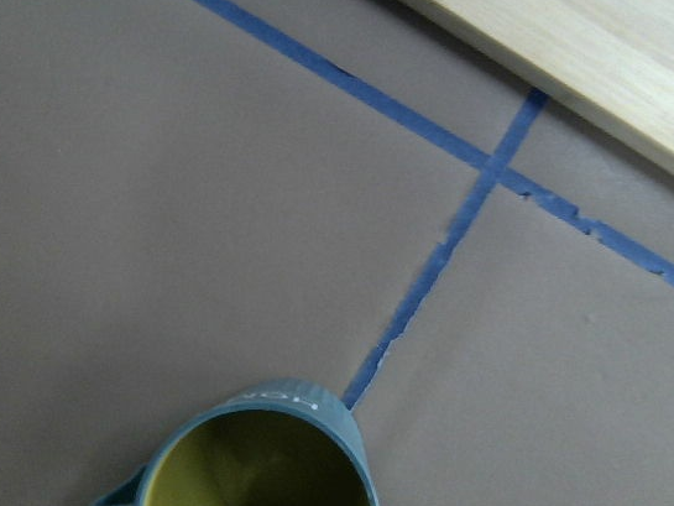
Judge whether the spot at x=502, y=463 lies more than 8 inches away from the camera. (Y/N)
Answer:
Y
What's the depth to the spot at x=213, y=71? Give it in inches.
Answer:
roughly 11.9 inches
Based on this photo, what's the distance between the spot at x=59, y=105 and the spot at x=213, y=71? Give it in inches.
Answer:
roughly 3.3 inches
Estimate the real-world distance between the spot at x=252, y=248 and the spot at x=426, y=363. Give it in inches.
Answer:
roughly 4.2 inches
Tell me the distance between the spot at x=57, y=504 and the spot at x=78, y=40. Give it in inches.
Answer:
roughly 9.5 inches
